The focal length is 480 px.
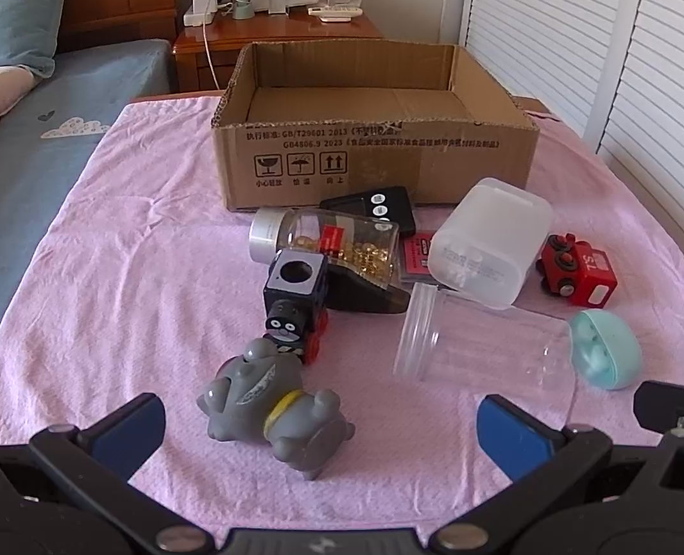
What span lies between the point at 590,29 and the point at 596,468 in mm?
923

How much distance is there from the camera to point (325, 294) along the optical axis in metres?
0.280

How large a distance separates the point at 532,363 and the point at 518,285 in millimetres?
49

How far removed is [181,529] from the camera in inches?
2.39

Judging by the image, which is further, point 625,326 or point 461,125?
point 461,125

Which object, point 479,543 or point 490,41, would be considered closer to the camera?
point 479,543

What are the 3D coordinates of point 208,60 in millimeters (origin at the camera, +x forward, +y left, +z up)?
(948, 289, 480)

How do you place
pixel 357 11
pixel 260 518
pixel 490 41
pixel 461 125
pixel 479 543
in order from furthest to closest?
pixel 490 41
pixel 357 11
pixel 461 125
pixel 260 518
pixel 479 543

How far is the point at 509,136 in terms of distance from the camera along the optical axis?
0.343 metres

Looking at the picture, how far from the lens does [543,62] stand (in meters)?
0.919

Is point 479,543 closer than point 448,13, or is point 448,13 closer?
point 479,543

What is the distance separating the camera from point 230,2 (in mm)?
1089

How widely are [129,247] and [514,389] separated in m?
0.288

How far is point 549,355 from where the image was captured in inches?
11.03

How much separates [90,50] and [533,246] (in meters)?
1.163

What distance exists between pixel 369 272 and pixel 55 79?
3.070 ft

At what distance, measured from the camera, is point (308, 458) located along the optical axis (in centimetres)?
20.3

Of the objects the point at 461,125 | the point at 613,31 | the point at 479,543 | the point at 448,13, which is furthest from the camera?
the point at 448,13

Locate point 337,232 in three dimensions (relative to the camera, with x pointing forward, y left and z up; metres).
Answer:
(0.292, 0.003, 0.028)

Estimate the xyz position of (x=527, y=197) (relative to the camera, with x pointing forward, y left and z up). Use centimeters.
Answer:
(31.3, -13.0, 5.6)

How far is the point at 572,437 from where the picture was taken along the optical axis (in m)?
0.091

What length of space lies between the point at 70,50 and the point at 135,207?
0.990 m

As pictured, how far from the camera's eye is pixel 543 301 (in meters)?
0.316
